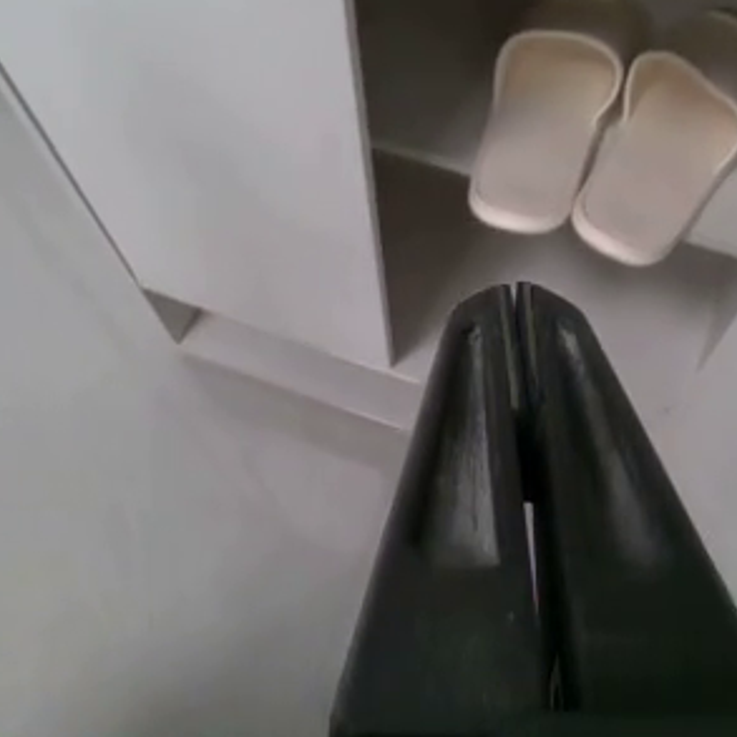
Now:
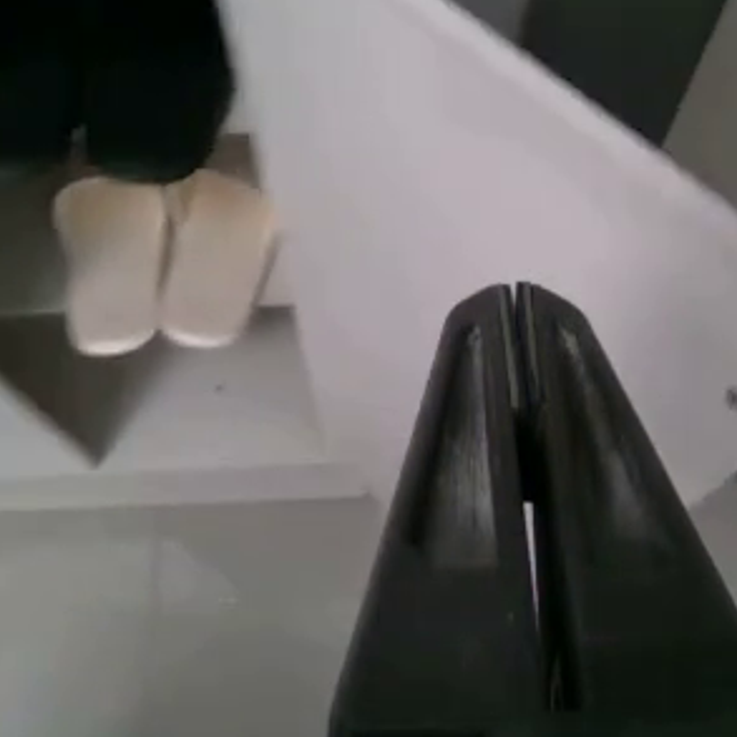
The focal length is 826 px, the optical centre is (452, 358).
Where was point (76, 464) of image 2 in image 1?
[380, 353]
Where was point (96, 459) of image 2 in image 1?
[395, 357]
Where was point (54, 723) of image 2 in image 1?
[249, 611]
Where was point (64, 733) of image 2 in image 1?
[254, 626]
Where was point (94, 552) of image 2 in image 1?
[347, 455]
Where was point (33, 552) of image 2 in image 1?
[290, 432]
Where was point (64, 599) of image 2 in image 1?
[301, 491]
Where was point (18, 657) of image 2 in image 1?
[239, 530]
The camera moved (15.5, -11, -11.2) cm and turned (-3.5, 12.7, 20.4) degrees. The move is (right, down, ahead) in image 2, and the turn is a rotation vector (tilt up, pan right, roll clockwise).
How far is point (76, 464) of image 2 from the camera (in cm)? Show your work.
Same point in image 1: (380, 353)
Lens distortion: small
Corrected for the turn = (380, 353) rotated by (3.5, -12.7, -20.4) degrees = (186, 362)
Parallax in x = 186 - 76 = 110 px
Pixels from centre = 186 - 452 = -266 px
Depth = (focal length * move right - pixels from centre * move ahead) / parallax = (826 * 15.5 - (-266) * (-11.2)) / 110 = (12803 - 2979.2) / 110 = 9823.8 / 110 = 89.3 cm
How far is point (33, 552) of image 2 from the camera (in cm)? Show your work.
Same point in image 1: (290, 432)
Lens distortion: small
Corrected for the turn = (290, 432) rotated by (3.5, -12.7, -20.4) degrees = (124, 474)
Parallax in x = 124 - 33 = 91 px
Pixels from centre = 124 - 452 = -328 px
Depth = (focal length * move right - pixels from centre * move ahead) / parallax = (826 * 15.5 - (-328) * (-11.2)) / 91 = (12803 - 3673.6) / 91 = 9129.4 / 91 = 100.3 cm
